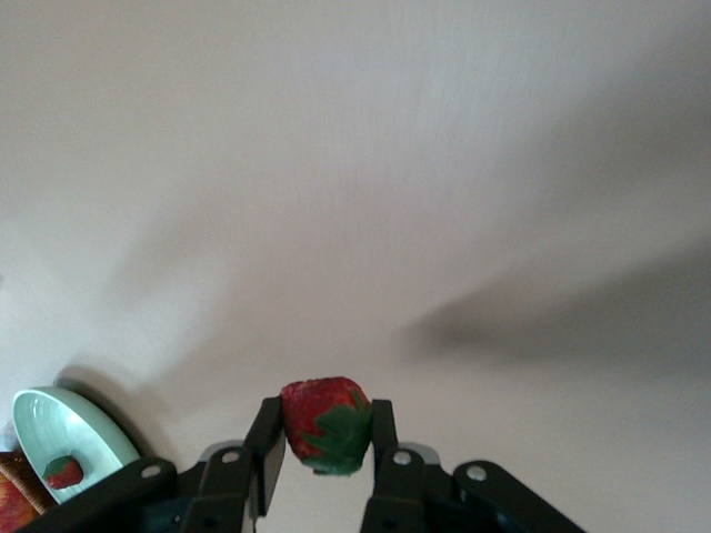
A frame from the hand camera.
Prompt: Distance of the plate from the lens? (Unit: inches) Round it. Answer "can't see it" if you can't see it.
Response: 18 inches.

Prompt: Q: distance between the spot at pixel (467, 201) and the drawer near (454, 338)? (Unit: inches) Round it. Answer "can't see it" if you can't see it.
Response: can't see it

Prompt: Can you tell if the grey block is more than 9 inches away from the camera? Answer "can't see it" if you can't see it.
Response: can't see it

